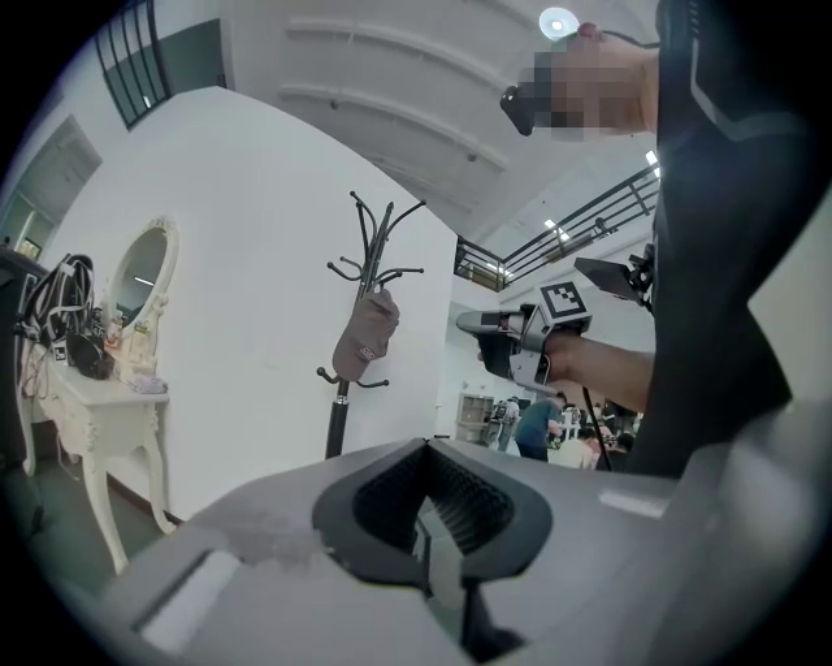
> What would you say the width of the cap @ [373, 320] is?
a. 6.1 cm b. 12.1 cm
b
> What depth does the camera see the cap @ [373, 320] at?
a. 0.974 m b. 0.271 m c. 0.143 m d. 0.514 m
d
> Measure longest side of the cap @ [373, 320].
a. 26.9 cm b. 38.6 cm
a
